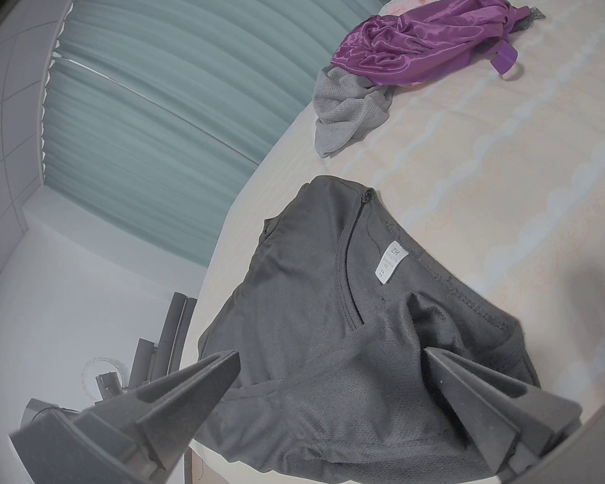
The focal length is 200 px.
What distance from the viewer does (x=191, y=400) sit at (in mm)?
53

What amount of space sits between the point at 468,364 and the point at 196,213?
2.293 meters

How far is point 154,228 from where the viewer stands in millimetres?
2090

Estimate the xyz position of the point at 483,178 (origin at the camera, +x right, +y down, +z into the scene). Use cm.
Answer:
(13.3, -5.0, 11.0)

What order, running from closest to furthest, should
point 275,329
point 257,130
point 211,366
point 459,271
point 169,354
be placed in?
point 211,366
point 459,271
point 275,329
point 257,130
point 169,354

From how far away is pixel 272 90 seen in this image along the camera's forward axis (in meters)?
1.228

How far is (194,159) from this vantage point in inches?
62.09

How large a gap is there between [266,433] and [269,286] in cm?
19.8

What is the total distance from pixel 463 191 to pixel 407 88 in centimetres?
25.0

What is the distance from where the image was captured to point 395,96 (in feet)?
0.888

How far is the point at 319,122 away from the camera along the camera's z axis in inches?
14.12

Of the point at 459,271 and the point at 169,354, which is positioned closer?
the point at 459,271

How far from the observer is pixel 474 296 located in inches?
3.48

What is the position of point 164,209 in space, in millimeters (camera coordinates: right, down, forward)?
(-1480, -358, 1929)

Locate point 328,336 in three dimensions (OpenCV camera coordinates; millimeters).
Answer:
(22, 84, 166)

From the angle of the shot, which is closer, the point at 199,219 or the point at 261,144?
the point at 261,144

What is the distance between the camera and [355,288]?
0.545ft

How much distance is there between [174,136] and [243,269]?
5.329 ft

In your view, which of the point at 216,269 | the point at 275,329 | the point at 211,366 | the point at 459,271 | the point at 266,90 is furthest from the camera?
the point at 266,90

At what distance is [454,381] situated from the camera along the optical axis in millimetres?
52

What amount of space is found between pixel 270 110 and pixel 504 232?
160.8 cm

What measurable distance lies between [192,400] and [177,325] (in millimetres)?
2434

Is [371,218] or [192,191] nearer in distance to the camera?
[371,218]
